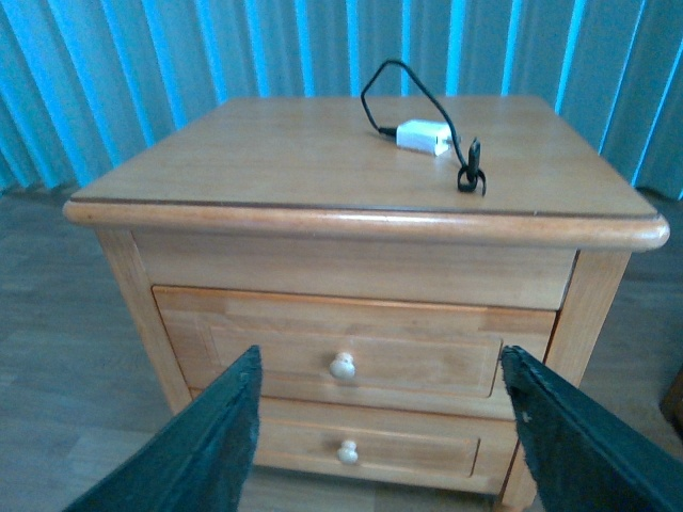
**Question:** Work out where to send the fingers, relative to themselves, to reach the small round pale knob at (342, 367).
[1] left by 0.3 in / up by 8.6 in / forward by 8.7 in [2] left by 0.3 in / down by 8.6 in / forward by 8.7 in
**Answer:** 2

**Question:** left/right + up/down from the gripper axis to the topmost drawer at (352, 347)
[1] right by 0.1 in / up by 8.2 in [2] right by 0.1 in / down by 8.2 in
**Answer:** 2

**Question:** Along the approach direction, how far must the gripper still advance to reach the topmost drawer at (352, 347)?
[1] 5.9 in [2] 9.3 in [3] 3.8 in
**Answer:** 2

